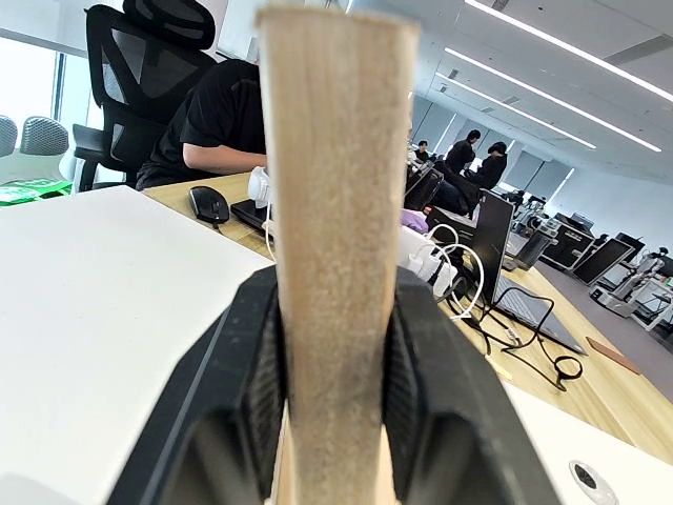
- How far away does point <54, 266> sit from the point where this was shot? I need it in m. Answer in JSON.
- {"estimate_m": 0.316}
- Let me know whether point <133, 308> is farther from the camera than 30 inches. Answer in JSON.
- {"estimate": false}
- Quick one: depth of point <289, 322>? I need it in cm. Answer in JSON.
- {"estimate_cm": 6.6}
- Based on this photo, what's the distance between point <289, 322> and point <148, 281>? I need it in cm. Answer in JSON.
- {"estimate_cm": 34.8}
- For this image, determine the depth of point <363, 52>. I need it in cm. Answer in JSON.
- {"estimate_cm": 5.3}
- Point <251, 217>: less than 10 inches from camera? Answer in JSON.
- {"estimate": false}
